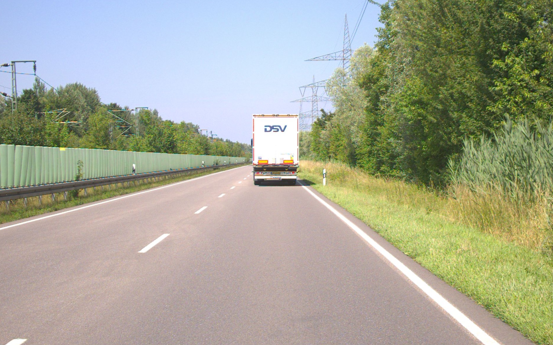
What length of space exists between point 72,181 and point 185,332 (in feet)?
85.3

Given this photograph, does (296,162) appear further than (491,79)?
Yes

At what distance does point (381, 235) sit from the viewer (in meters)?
19.3

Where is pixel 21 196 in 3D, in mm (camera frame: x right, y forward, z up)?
(-6952, 27678, -659)

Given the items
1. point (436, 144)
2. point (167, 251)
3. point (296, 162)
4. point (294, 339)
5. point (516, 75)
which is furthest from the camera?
point (296, 162)

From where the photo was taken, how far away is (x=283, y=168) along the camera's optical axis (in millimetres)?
55484

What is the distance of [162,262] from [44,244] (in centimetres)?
397

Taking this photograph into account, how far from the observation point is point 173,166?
6916cm

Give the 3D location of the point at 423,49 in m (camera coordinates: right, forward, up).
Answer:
(5.83, 40.25, 4.87)

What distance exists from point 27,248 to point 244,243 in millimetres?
3701

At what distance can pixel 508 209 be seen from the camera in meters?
18.5

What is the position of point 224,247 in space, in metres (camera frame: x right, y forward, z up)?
(-0.87, 16.98, -1.24)

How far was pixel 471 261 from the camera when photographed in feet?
43.3

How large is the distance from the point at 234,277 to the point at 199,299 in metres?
2.09

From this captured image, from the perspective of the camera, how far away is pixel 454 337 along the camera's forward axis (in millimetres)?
8501

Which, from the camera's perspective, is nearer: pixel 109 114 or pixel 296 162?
pixel 296 162

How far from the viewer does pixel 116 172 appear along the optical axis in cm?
4546

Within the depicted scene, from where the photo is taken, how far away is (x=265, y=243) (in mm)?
17729

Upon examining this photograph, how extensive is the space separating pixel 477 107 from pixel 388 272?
77.2 ft

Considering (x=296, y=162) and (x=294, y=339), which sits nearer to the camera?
(x=294, y=339)

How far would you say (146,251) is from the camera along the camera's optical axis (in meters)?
16.2

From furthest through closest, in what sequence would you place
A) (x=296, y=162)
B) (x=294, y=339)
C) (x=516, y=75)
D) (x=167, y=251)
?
1. (x=296, y=162)
2. (x=516, y=75)
3. (x=167, y=251)
4. (x=294, y=339)

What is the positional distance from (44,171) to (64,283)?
19.9 m
